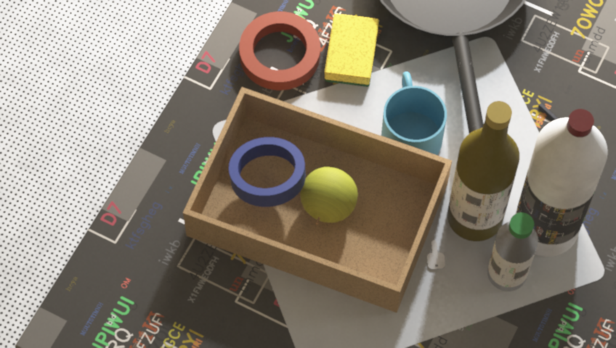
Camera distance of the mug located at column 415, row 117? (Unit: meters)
2.28 m
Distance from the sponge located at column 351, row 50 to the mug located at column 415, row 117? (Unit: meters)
0.13 m
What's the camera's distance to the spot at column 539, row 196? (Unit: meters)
2.06 m
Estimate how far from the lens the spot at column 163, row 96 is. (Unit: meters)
3.02 m
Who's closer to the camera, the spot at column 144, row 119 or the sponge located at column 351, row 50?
the sponge located at column 351, row 50
